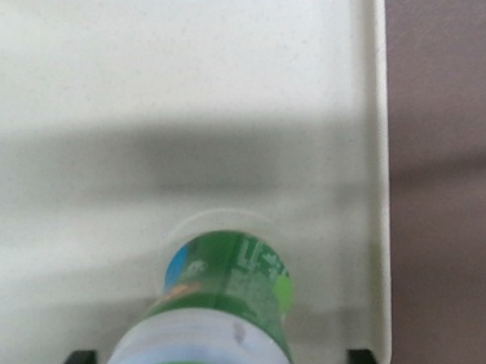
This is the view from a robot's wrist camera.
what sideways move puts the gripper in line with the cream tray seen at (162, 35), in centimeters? Left by 2.5 centimeters
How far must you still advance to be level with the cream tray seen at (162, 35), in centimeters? About 3.7 centimeters
